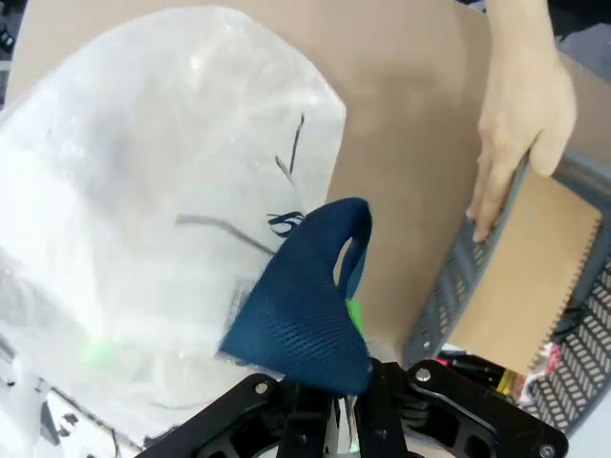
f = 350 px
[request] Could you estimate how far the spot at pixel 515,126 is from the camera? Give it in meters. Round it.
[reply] Somewhere near 0.20 meters.
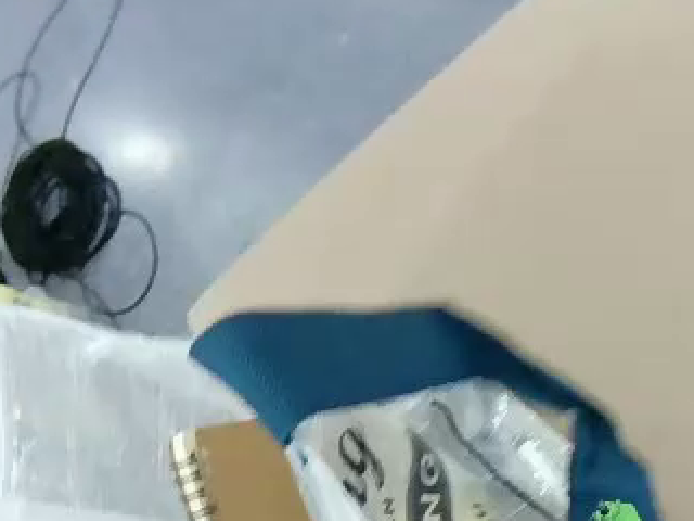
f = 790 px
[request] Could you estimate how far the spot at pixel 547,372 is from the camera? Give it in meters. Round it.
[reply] Somewhere near 0.43 meters.
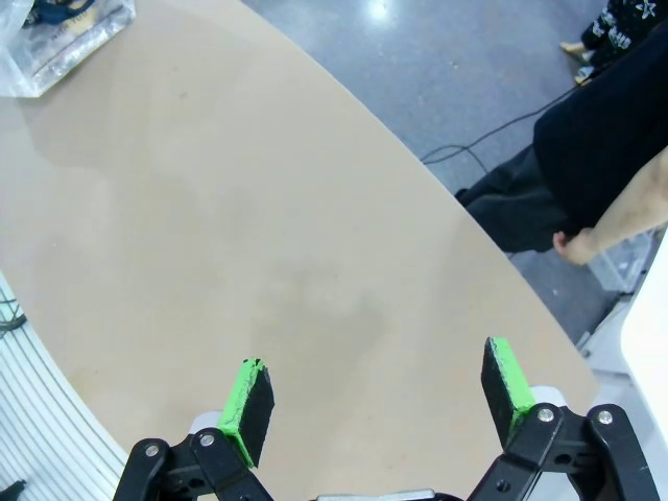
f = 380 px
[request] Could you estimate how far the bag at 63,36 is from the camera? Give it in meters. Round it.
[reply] Somewhere near 0.44 meters.
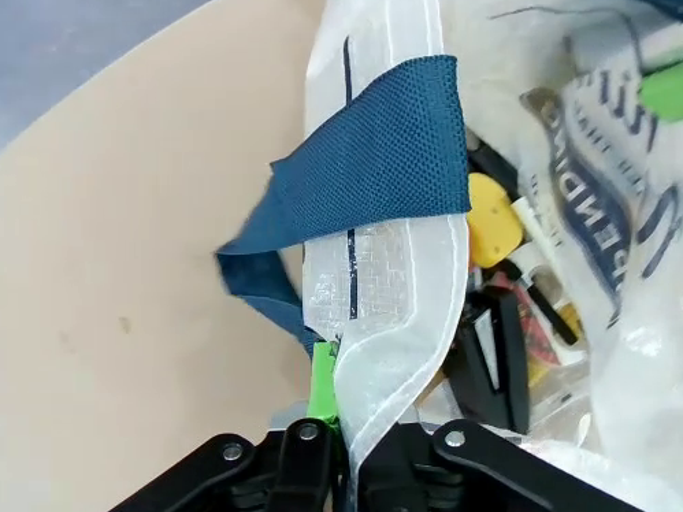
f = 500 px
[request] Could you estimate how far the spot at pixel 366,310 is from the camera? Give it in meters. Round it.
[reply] Somewhere near 0.13 meters.
